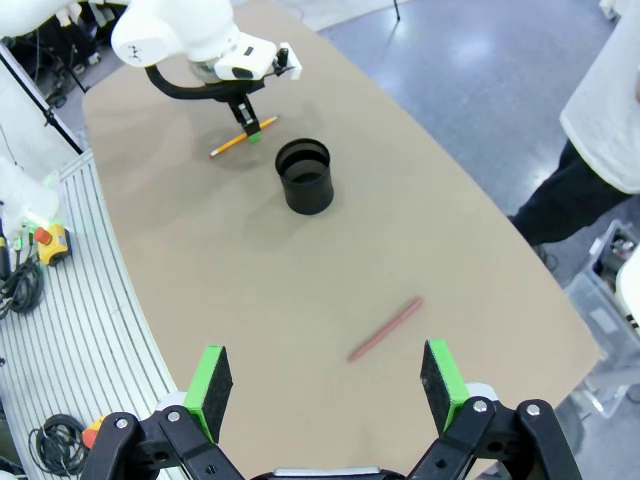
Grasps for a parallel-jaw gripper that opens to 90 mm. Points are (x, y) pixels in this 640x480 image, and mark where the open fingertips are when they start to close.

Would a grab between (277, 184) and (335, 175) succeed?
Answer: Yes

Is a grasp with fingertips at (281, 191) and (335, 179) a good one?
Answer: Yes

